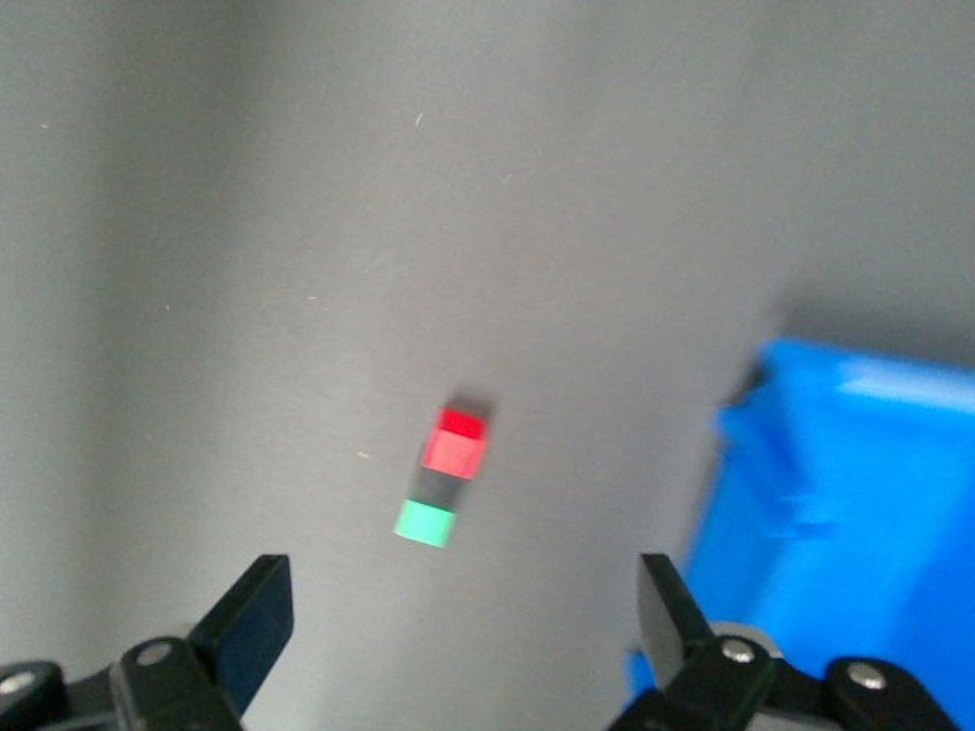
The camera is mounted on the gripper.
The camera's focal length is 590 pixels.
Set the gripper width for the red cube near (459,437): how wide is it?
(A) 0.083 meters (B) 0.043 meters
B
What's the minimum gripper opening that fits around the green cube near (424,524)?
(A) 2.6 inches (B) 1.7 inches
B
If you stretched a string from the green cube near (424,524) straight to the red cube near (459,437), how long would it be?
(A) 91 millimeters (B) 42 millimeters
A
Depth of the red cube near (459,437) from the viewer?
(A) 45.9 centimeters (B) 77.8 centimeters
A
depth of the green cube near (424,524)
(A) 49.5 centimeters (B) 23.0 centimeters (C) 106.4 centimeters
A
